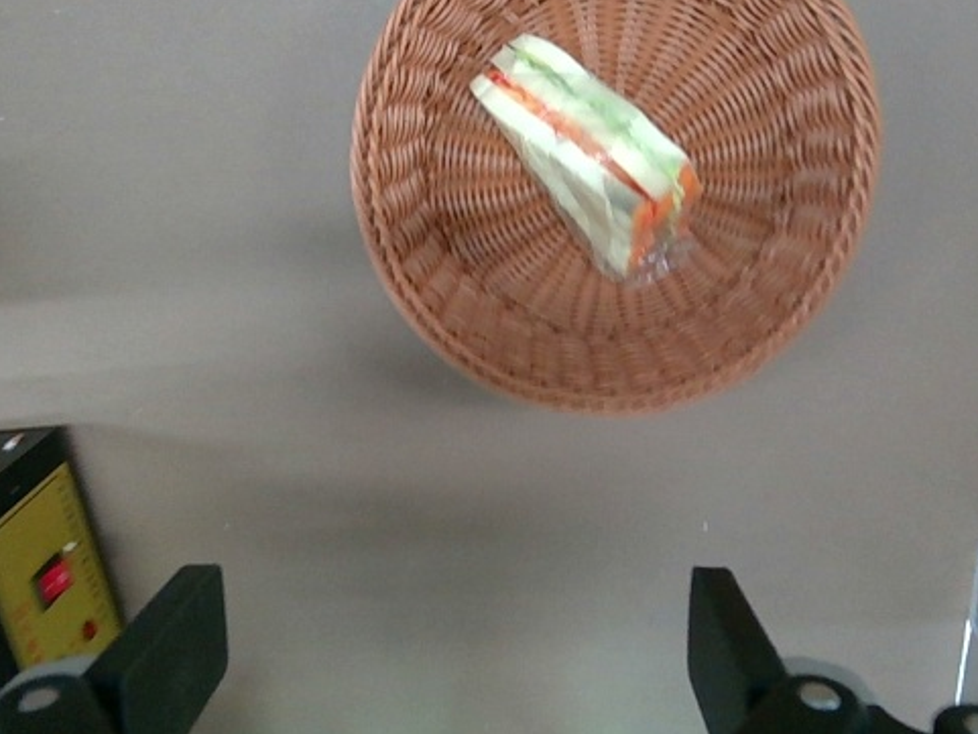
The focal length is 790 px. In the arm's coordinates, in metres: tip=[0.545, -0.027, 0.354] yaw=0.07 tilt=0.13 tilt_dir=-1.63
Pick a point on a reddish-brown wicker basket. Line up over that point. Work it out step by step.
Reddish-brown wicker basket: at (417, 255)
Going straight down, the gripper lands at: (508, 250)
Error right in the image ≈ -0.053 m
Error up in the image ≈ 0.003 m
Image right, in the arm's axes = (cos(yaw), sin(yaw)) = (cos(0.07), sin(0.07)) = (0.998, 0.070)
Image up, in the arm's axes = (-sin(yaw), cos(yaw)) = (-0.070, 0.998)
Move = error right · image right + error up · image up = -0.053 · (0.998, 0.070) + 0.003 · (-0.070, 0.998) = (-0.053, -0.001) m
New position = tip + move = (0.545, -0.027) + (-0.053, -0.001) = (0.492, -0.028) m
Distance to move = √((-0.053)² + (-0.001)²) = 0.053 m
Lined up to begin with (within 0.02 m)? 0.053 ≥ 0.02, so no
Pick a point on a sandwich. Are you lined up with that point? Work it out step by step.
Sandwich: at (588, 157)
Going straight down, the gripper lands at: (508, 250)
Error right in the image ≈ 0.043 m
Error up in the image ≈ 0.064 m
Image right, in the arm's axes = (cos(yaw), sin(yaw)) = (cos(0.07), sin(0.07)) = (0.998, 0.070)
Image up, in the arm's axes = (-sin(yaw), cos(yaw)) = (-0.070, 0.998)
Move = error right · image right + error up · image up = 0.043 · (0.998, 0.070) + 0.064 · (-0.070, 0.998) = (0.038, 0.067) m
New position = tip + move = (0.545, -0.027) + (0.038, 0.067) = (0.583, 0.040) m
Distance to move = √(0.038² + 0.067²) = 0.077 m
Lined up (within 0.02 m)? 0.077 ≥ 0.02, so no
